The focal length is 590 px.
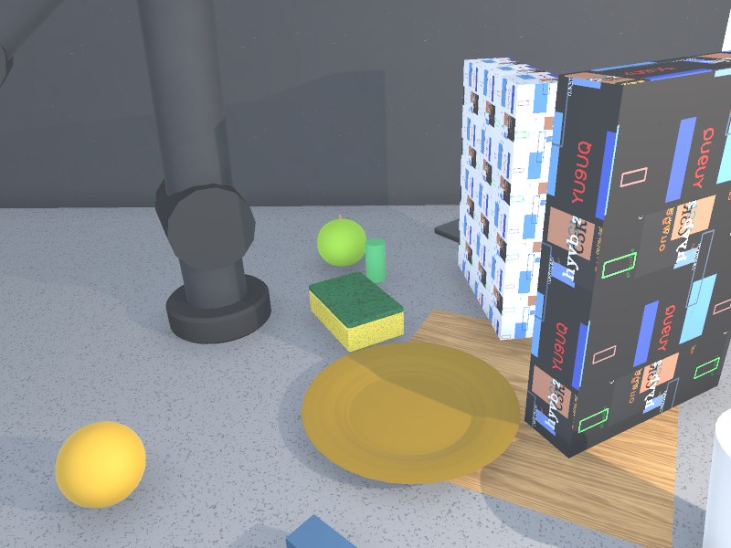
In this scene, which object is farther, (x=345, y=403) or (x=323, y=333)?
(x=323, y=333)

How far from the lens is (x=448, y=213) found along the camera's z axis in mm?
1032

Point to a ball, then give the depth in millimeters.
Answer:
(100,465), 444 millimeters

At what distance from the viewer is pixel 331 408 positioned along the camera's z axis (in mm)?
558

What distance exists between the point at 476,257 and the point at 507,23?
0.425m

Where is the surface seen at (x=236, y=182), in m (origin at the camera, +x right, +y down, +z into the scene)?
(-0.239, -0.170, 1.089)

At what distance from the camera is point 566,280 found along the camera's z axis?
0.451m

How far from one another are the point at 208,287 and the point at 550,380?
0.391 m

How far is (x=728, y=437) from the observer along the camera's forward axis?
0.397 meters

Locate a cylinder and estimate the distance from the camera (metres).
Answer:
[376,260], 0.789 metres

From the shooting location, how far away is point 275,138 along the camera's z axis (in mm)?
1044

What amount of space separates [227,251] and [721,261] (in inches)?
18.85

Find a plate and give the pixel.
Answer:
(410, 413)

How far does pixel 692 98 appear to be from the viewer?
0.398 metres

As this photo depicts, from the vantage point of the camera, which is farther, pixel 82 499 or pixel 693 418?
pixel 693 418

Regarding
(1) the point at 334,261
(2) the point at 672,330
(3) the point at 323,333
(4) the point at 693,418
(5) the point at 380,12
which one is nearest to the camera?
(2) the point at 672,330

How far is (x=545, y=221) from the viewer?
17.93 inches

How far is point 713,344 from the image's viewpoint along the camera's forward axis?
54.2 cm

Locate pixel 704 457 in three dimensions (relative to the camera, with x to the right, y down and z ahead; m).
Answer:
(0.287, 0.155, 0.496)

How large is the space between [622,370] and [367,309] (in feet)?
0.922

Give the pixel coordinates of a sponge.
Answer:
[356,310]
